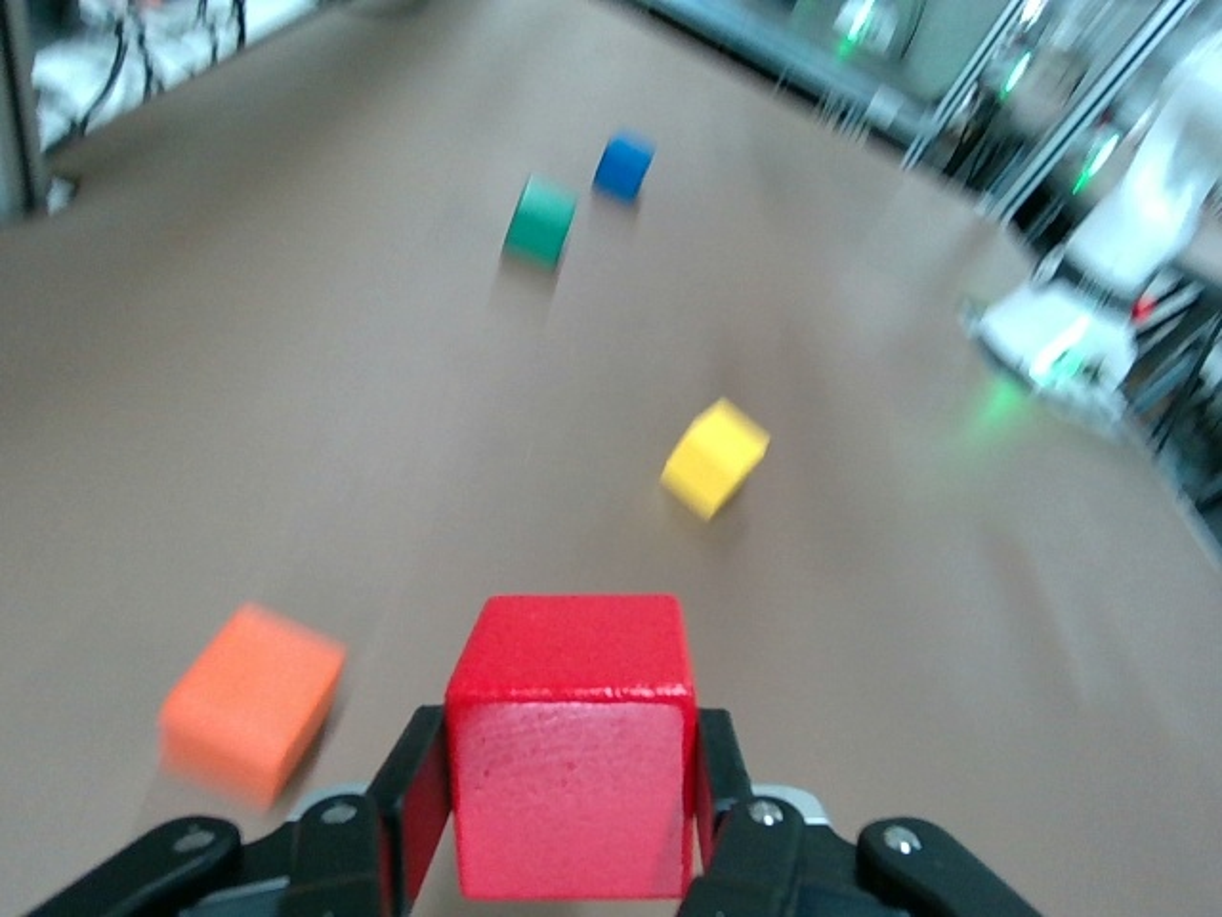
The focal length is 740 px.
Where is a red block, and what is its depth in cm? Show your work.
Position in the image: (573, 746)
Endpoints: (447, 747), (695, 747)
Span in the image = 695 - 447 = 248 px
Physical span ≈ 4.8 cm
Distance from the camera = focal length · physical span / span in the image = 740 · 4.8 / 248 = 14.3 cm
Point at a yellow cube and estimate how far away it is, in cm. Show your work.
Position in the image: (715, 459)
Endpoints: (684, 435), (744, 482)
Span in the image = √((744 - 684)² + (482 - 435)²) = 76 px
Physical span ≈ 5.4 cm
Distance from the camera = focal length · physical span / span in the image = 740 · 5.4 / 76 = 52.6 cm
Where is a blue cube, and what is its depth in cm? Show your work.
Position in the image: (621, 165)
Endpoints: (611, 198), (635, 135)
Span in the image = √((635 - 611)² + (198 - 135)²) = 67 px
Physical span ≈ 7.2 cm
Distance from the camera = focal length · physical span / span in the image = 740 · 7.2 / 67 = 79.5 cm
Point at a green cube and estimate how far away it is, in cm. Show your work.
Position in the image: (541, 220)
Endpoints: (528, 262), (554, 184)
Span in the image = √((554 - 528)² + (262 - 184)²) = 82 px
Physical span ≈ 7.3 cm
Distance from the camera = focal length · physical span / span in the image = 740 · 7.3 / 82 = 65.9 cm
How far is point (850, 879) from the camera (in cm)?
10.6
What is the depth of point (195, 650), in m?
0.342
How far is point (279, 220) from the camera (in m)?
0.579
